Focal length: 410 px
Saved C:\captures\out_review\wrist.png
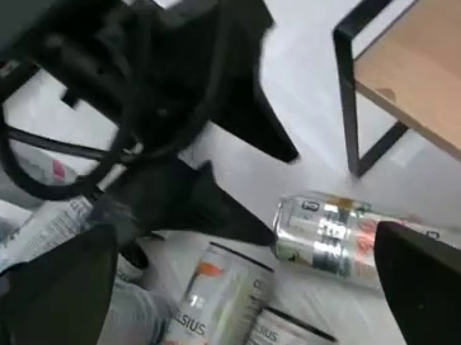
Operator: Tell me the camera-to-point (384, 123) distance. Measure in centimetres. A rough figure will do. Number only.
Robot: 36
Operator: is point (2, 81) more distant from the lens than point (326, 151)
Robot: Yep
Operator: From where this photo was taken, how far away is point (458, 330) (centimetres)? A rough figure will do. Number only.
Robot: 8
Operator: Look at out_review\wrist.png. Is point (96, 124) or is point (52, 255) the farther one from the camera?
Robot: point (96, 124)
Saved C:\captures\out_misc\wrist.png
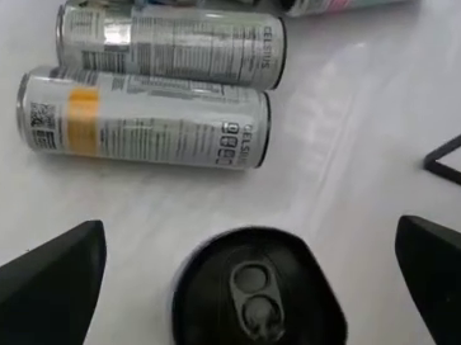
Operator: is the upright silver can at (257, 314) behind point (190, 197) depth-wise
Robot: Nope
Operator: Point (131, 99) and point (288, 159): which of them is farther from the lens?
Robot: point (288, 159)
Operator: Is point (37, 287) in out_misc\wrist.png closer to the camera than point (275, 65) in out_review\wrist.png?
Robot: Yep
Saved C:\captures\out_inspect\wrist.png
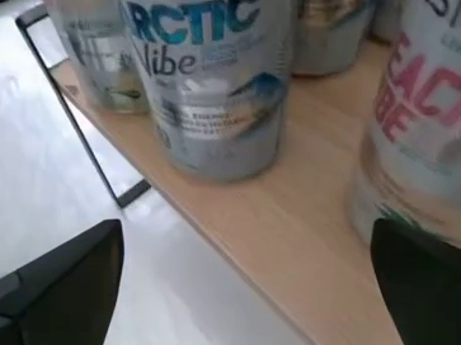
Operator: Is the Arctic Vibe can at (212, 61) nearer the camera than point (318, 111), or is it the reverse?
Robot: Arctic Vibe can at (212, 61)
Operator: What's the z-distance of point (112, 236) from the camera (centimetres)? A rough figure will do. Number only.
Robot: 9
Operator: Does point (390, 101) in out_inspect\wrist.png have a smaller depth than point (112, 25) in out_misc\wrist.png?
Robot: Yep
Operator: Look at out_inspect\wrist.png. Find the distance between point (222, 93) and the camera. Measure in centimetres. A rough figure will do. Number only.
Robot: 13
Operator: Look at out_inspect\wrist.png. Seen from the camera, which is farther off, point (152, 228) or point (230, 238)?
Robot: point (152, 228)
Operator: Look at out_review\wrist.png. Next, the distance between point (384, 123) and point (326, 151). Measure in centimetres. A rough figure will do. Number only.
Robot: 5
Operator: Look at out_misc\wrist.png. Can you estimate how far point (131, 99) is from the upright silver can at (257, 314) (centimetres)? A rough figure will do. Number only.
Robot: 17
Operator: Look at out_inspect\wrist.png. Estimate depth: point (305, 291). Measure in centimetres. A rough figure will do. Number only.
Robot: 15
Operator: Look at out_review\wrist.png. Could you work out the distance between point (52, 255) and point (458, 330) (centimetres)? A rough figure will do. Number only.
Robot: 8
